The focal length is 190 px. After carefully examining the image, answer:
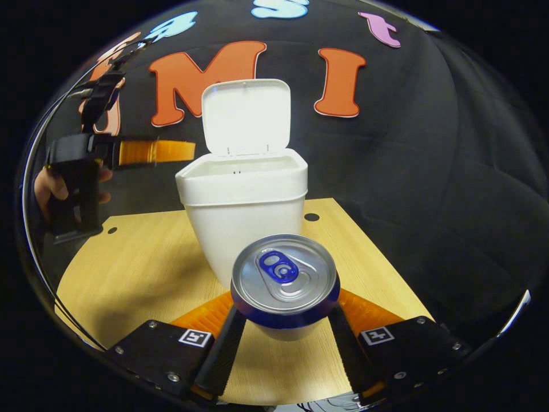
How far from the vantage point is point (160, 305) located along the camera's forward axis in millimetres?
318

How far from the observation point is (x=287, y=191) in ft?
0.862

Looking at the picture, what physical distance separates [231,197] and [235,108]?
24.1 centimetres

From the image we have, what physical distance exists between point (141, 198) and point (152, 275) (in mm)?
434

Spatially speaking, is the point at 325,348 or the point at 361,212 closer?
the point at 325,348

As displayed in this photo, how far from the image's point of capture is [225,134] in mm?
376

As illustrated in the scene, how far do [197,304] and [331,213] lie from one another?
56.9 cm

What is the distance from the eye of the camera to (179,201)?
703mm

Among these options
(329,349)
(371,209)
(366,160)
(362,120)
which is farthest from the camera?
(371,209)

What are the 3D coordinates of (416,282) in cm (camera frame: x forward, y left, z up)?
(75.6, -82.7, -50.3)

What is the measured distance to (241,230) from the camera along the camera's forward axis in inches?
11.55

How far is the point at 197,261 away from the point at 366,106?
778mm

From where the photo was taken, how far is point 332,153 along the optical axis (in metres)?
0.623

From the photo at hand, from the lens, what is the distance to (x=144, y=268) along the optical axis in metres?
0.430

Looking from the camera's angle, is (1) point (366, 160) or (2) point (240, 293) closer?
(2) point (240, 293)

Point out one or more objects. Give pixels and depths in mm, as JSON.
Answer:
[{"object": "pop can", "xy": [285, 283], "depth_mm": 89}, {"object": "bin", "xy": [245, 197], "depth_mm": 261}]

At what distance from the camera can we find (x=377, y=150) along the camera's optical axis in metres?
0.615

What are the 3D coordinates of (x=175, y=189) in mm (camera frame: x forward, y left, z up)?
(659, 391, 75)
